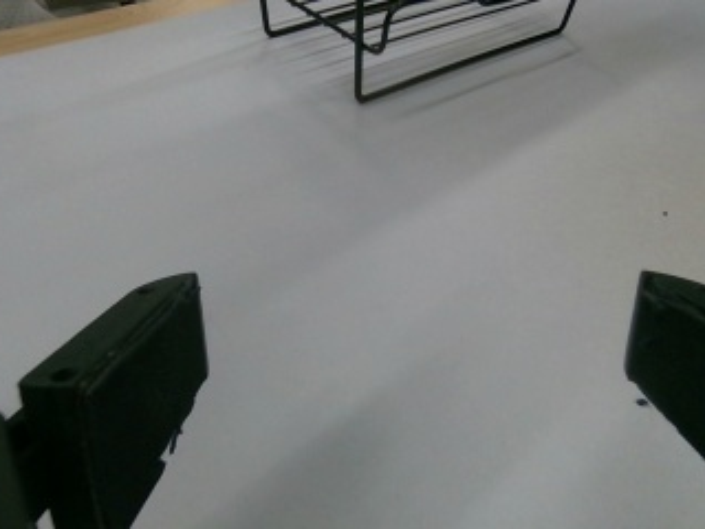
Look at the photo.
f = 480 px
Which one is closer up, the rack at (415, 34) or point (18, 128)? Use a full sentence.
Comparing the rack at (415, 34) and point (18, 128), the smaller distance from the camera belongs to point (18, 128).
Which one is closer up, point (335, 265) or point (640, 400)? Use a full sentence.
Comparing point (335, 265) and point (640, 400), the smaller distance from the camera belongs to point (640, 400).
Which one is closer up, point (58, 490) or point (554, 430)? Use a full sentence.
Comparing point (58, 490) and point (554, 430), the smaller distance from the camera belongs to point (58, 490).
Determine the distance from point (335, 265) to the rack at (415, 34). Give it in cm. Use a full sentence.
The actual distance between point (335, 265) and the rack at (415, 34) is close to 23.4 cm.
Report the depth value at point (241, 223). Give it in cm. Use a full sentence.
Point (241, 223) lies at roughly 21.3 cm from the camera.
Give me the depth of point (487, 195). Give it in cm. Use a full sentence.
The image puts point (487, 195) at a depth of 23.0 cm.
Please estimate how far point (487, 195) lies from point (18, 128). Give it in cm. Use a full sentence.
The vector from point (487, 195) to point (18, 128) has a length of 24.6 cm.
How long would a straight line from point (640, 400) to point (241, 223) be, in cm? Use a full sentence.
Point (640, 400) and point (241, 223) sit about 16.9 cm from each other.
